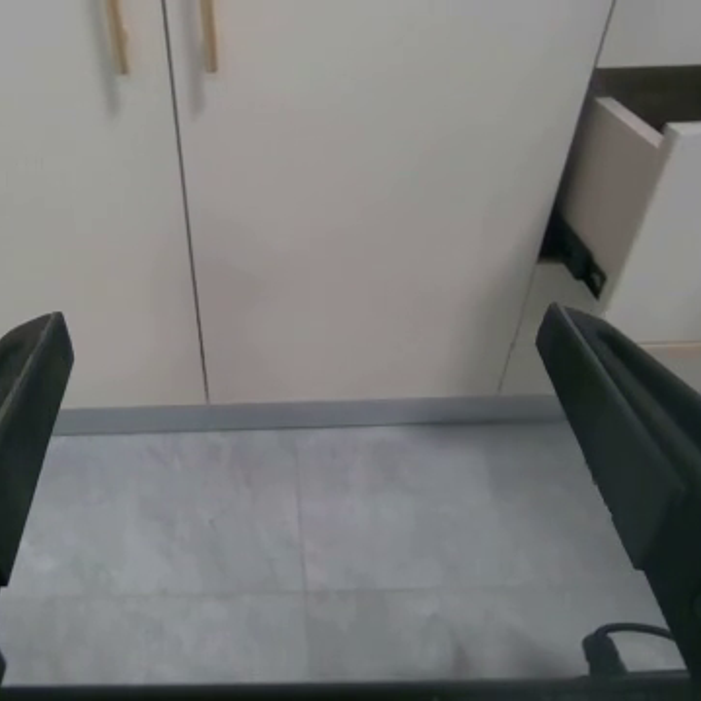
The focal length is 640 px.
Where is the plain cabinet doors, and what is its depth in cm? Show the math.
Pixel: (361, 195)
Endpoints: (187, 201), (552, 201)
Span in the image = 552 - 187 = 365 px
Real span ≈ 40.2 cm
Distance from the camera = focal length × real span / span in the image = 640 × 40.2 / 365 = 70.5 cm
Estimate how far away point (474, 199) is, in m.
0.700
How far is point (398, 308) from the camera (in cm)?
79.9
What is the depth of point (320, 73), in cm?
60.4
